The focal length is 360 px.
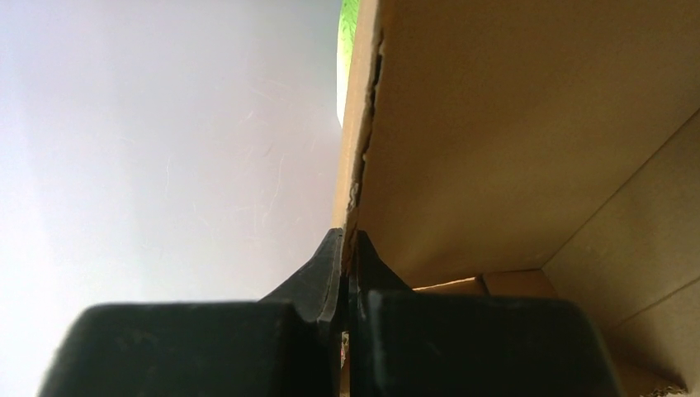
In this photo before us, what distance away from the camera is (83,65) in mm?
510

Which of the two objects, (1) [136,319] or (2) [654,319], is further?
(2) [654,319]

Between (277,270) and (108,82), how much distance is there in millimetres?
387

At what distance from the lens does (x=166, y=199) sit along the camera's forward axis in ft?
1.817

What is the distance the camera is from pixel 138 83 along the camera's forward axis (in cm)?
52.9

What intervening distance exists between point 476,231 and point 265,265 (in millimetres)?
445

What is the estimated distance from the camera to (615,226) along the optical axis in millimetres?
221

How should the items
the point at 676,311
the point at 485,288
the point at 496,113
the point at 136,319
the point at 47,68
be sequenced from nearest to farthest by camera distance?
the point at 136,319
the point at 496,113
the point at 676,311
the point at 485,288
the point at 47,68

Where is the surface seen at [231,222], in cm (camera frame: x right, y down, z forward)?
(-18.8, 4.3, 58.0)

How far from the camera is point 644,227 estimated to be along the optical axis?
205 millimetres

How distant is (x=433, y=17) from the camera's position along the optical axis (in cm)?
12.7

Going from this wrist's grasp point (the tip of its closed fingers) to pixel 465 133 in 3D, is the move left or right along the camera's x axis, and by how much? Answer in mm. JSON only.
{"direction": "right", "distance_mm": 62}

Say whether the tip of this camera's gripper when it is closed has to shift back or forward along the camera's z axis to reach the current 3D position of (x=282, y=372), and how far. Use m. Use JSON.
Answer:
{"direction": "back", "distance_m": 0.115}

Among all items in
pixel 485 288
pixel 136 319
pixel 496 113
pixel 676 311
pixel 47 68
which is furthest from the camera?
pixel 47 68

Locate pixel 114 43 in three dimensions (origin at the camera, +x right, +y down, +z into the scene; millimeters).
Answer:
(-342, -225, 517)

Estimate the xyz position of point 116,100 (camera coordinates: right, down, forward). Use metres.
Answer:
(-0.343, -0.143, 0.525)

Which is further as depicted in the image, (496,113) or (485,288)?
(485,288)

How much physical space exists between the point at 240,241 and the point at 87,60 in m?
0.348

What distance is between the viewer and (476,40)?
0.447 ft

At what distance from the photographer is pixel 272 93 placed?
22.74 inches

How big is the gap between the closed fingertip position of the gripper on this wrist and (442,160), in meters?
0.070

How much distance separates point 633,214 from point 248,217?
1.651 feet

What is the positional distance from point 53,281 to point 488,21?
660mm

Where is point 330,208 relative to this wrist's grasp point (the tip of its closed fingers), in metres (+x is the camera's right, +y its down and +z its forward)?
(-0.021, 0.002, 0.468)

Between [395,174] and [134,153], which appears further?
[134,153]

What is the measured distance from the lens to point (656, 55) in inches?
6.20

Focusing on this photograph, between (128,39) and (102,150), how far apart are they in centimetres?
17.0
